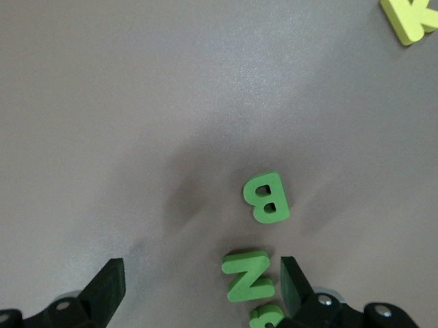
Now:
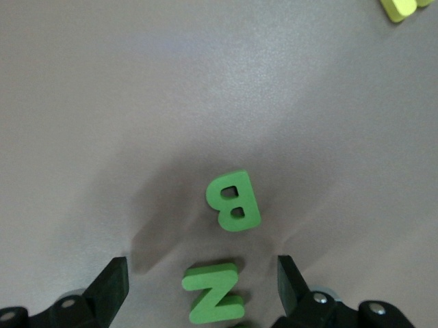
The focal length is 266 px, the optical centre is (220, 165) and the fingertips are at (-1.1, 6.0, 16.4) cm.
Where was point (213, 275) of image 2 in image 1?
[248, 260]
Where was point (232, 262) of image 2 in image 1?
[263, 250]
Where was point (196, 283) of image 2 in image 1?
[234, 268]
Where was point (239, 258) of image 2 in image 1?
[270, 246]
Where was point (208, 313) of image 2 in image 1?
[243, 293]
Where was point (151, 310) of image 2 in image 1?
[193, 291]
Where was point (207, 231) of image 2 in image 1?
[242, 222]
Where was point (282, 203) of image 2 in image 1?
[308, 200]
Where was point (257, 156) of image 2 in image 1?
[284, 157]
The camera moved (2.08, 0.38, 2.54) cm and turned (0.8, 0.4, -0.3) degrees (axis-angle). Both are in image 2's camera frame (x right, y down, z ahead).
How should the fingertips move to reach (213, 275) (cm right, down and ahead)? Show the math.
Same point in image 1: (248, 260)
Lens distortion: small
Without the rotation = (248, 260) rotated by (-0.8, -0.4, 0.3) degrees = (246, 264)
Disparity in x = 246 - 213 = 33 px
Pixels from centre = 246 - 220 = 26 px
Depth = (focal length * move right - pixels from centre * move ahead) / disparity = (266 * 2.08 - 26 * 2.54) / 33 = (553.28 - 66.04) / 33 = 487.24 / 33 = 14.8 cm
Right of the camera = (x - centre x) * depth / focal length = (213 - 220) * 14.8 / 266 = -0.4 cm
Down from the camera = (y - centre y) * depth / focal length = (275 - 165) * 14.8 / 266 = 6.1 cm
Offset = (right, down, depth) - fingertips = (-0.4, 6.1, 14.8) - (-1.1, 6.0, 16.4) = (0.7, 0.1, -1.6) cm
Between the fingers? yes
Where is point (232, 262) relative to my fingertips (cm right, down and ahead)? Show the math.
Same point in image 1: (263, 250)
Lens distortion: small
Without the rotation = (263, 250) rotated by (-0.8, -0.4, 0.3) degrees = (261, 254)
Disparity in x = 261 - 232 = 29 px
Pixels from centre = 261 - 220 = 41 px
Depth = (focal length * move right - pixels from centre * move ahead) / disparity = (266 * 2.08 - 41 * 2.54) / 29 = (553.28 - 104.14) / 29 = 449.14 / 29 = 15.5 cm
Right of the camera = (x - centre x) * depth / focal length = (232 - 220) * 15.5 / 266 = 0.7 cm
Down from the camera = (y - centre y) * depth / focal length = (262 - 165) * 15.5 / 266 = 5.7 cm
Offset = (right, down, depth) - fingertips = (0.7, 5.7, 15.5) - (-1.1, 6.0, 16.4) = (1.8, -0.3, -0.9) cm
Between the fingers? yes
